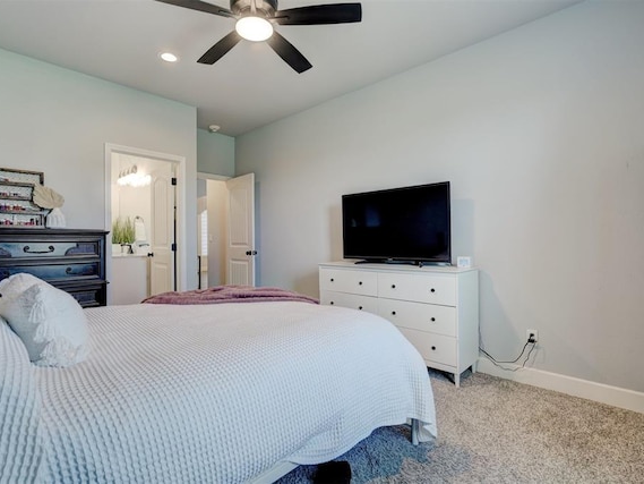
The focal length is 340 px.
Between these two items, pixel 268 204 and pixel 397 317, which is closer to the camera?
pixel 397 317

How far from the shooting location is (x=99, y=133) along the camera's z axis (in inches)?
133

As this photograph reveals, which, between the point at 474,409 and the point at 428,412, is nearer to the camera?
the point at 428,412

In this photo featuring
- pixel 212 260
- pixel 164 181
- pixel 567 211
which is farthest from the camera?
pixel 212 260

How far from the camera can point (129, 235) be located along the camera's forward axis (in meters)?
4.85

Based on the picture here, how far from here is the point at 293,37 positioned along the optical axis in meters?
2.70

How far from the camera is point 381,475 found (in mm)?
1512

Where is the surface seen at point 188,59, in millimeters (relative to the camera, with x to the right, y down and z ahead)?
(-1204, -1642, 3041)

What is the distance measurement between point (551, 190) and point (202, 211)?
559cm

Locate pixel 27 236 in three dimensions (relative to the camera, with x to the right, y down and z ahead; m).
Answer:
(-2.25, -0.04, 2.57)

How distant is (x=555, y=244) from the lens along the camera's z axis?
2460 mm

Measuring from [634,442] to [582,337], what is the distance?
71 cm

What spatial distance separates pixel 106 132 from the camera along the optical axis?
11.3 ft

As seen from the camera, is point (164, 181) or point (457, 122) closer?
point (457, 122)

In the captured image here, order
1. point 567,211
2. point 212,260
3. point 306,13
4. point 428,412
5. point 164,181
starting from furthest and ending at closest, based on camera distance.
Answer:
point 212,260 > point 164,181 > point 567,211 > point 306,13 > point 428,412

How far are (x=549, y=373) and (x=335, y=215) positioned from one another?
2409mm

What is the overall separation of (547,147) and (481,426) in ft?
6.42

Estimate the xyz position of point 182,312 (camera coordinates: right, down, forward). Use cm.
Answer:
(-75, 38, 181)

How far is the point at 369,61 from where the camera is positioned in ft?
10.2

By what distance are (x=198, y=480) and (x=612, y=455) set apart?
1970 millimetres

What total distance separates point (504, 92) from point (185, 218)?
3.44m

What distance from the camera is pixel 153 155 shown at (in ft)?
12.3

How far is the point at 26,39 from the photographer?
2714 millimetres
